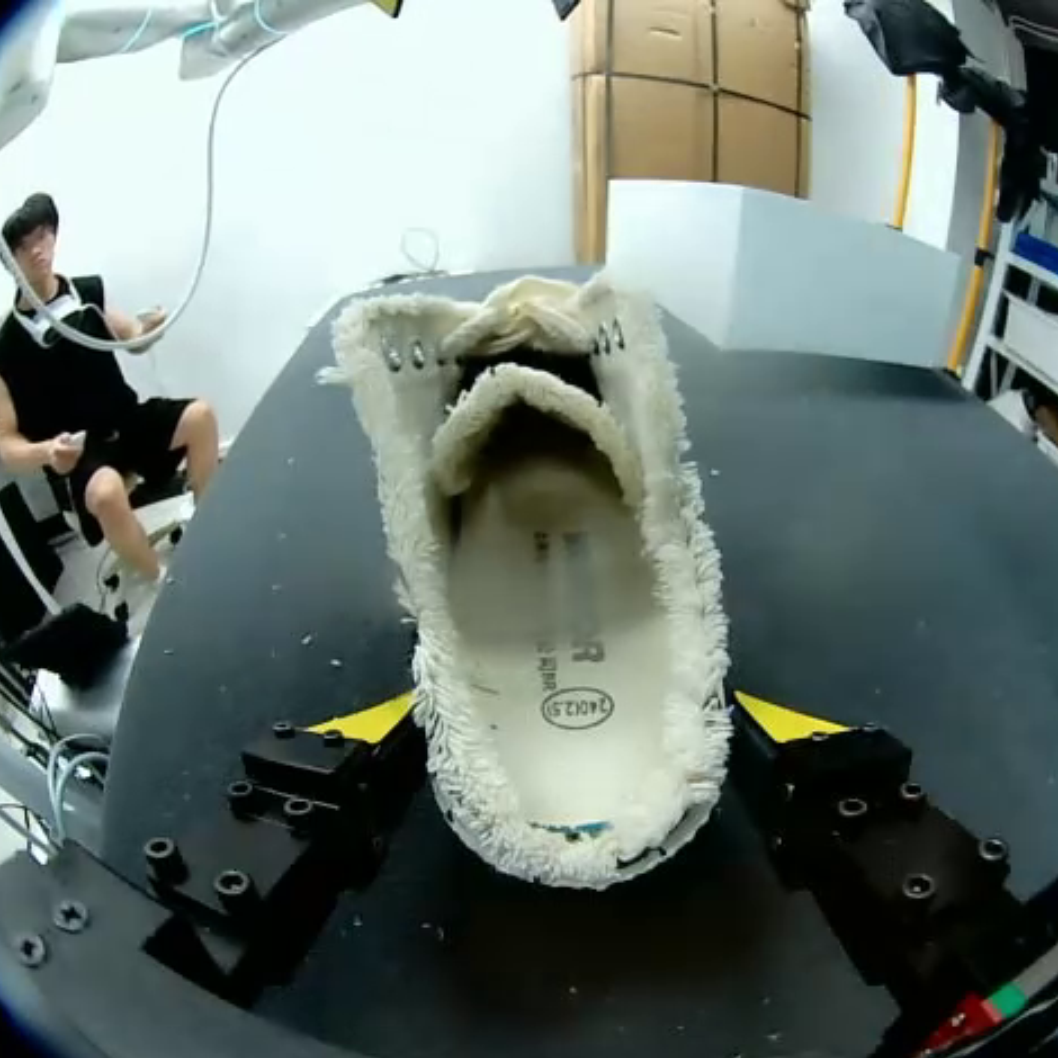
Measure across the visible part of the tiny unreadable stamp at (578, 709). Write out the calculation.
Physical span ≈ 1.7 cm
Edges: (541, 709), (613, 709)
Apparent span = 613 - 541 = 72 px
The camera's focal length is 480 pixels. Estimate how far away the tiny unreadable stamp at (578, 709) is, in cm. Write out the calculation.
Depth = focal length * physical span / apparent span = 480 * 1.7 / 72 = 11.3 cm
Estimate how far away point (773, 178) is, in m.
1.157
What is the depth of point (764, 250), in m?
0.306
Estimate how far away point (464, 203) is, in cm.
117.8
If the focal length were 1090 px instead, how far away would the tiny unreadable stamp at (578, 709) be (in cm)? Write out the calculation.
Depth = focal length * physical span / apparent span = 1090 * 1.7 / 72 = 25.7 cm
